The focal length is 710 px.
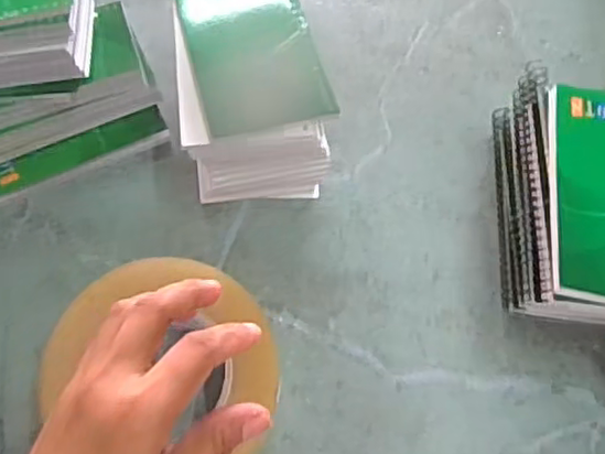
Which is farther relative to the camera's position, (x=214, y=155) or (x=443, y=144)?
(x=443, y=144)

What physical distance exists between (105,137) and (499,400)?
12.61 inches

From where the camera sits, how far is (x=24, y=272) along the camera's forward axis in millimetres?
480

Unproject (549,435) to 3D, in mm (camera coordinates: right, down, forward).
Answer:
(147, 123, 455)

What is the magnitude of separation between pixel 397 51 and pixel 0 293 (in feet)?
1.146

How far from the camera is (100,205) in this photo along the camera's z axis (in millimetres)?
506

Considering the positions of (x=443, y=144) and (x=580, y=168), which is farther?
(x=443, y=144)

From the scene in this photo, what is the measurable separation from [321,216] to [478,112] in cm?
15.2

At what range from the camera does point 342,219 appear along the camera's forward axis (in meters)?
0.502

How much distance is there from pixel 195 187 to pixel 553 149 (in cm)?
24.0

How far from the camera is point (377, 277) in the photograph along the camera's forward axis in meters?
0.488

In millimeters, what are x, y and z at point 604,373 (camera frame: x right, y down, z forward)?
(188, 90, 474)

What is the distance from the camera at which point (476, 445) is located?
449 mm

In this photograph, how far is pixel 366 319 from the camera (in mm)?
476

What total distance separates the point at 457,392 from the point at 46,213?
11.89 inches

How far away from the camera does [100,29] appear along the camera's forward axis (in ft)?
1.688

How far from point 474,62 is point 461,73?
1.6 centimetres

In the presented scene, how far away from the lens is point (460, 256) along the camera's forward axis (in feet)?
1.629

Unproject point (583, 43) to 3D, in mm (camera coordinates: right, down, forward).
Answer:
(225, -148, 574)

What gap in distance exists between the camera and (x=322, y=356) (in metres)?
0.467
